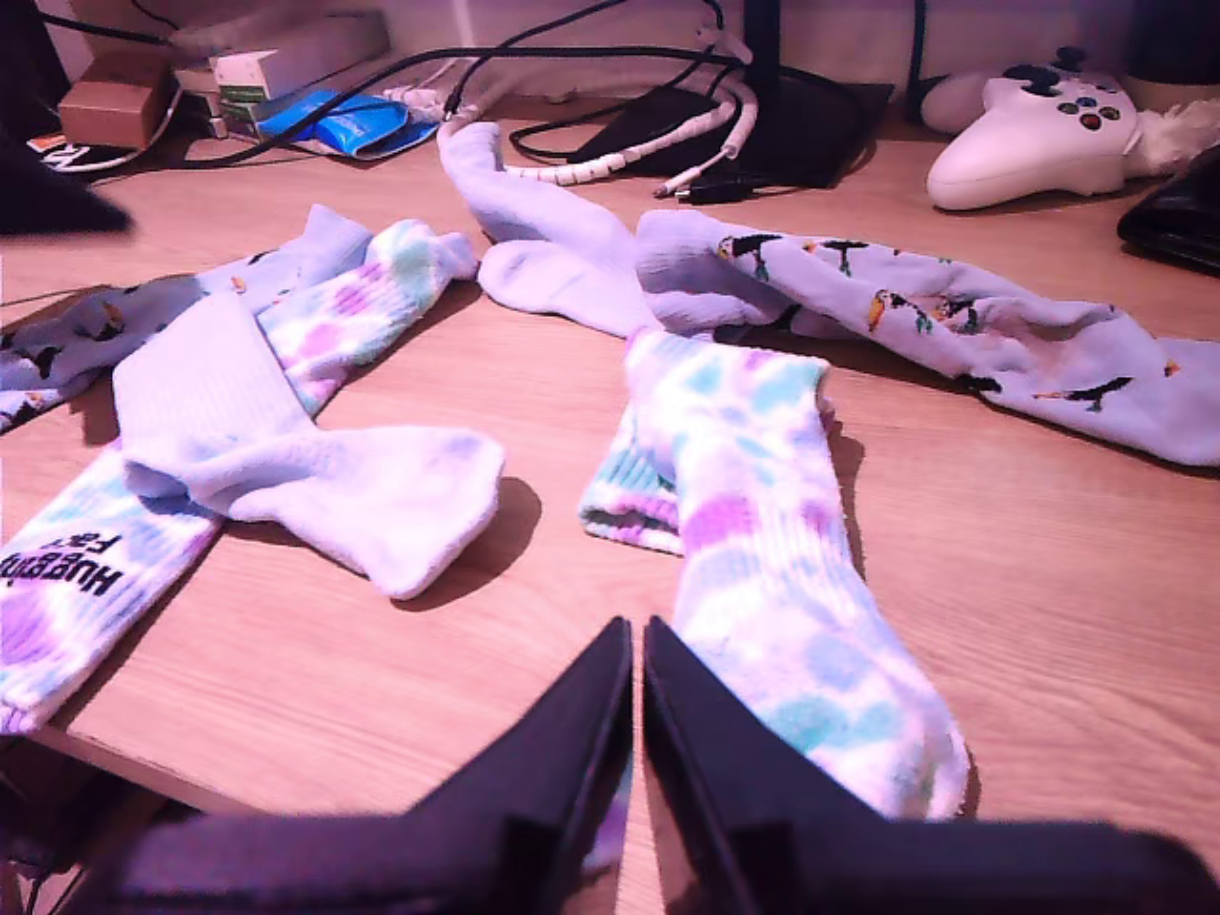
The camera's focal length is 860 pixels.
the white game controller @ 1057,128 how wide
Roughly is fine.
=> 9 cm
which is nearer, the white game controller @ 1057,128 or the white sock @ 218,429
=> the white sock
